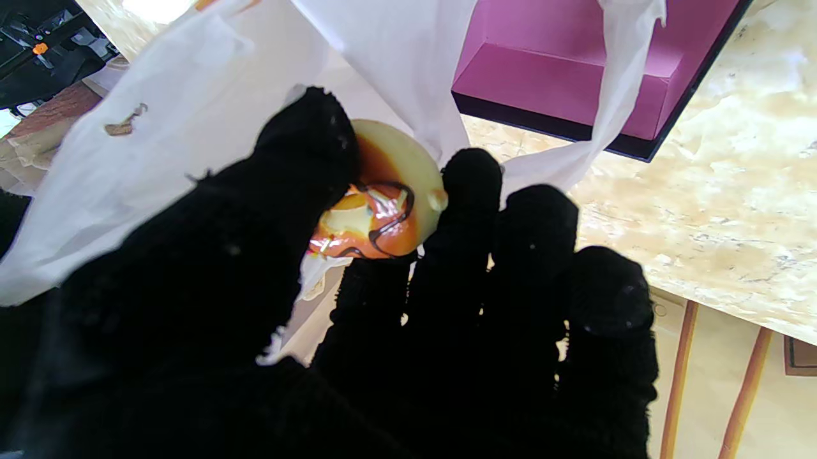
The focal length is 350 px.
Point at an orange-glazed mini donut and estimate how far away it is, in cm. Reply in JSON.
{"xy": [381, 220], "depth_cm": 10.1}
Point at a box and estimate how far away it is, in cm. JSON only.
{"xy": [532, 59], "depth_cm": 24.1}
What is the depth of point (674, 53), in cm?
20.3
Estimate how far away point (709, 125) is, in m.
0.226
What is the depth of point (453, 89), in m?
0.234
